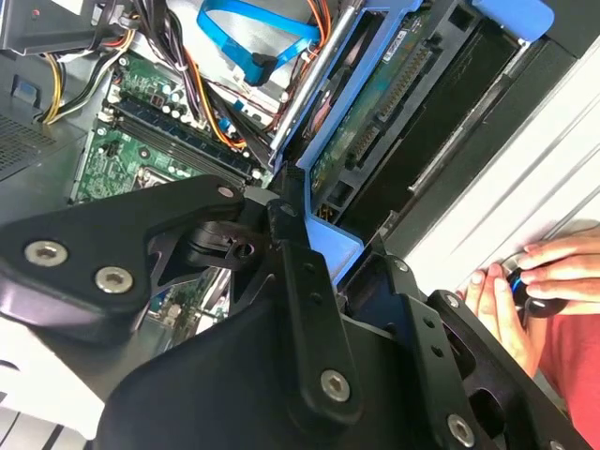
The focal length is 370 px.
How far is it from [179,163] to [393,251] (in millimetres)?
243

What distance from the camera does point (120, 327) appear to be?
0.218ft

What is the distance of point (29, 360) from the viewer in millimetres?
64

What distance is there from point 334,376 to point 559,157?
42.2 centimetres

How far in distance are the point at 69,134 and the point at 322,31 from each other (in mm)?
265

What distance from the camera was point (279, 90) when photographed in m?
0.345

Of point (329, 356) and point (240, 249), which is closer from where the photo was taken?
point (329, 356)

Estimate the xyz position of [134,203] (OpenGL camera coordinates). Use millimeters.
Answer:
(-40, 4, -89)

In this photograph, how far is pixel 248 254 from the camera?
0.373 feet

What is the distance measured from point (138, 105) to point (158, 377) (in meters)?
0.334

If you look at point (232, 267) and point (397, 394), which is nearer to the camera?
point (397, 394)

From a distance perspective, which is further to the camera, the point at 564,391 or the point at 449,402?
the point at 564,391

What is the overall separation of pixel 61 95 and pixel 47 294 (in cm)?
34.1

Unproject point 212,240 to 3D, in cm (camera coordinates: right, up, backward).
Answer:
(-2.5, -0.5, -10.8)

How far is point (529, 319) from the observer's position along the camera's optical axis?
45.1 centimetres

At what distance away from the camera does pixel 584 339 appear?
0.579 meters

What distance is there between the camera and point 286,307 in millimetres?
79

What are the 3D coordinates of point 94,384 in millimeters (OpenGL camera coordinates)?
(-35, -27, -62)

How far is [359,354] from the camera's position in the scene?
0.276 feet

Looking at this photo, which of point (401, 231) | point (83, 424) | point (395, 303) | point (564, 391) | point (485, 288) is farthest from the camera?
point (564, 391)

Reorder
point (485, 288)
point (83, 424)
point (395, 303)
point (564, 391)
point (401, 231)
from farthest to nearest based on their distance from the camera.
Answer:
point (564, 391), point (485, 288), point (401, 231), point (395, 303), point (83, 424)

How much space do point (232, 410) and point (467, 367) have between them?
7.6cm

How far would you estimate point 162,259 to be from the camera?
0.318 ft
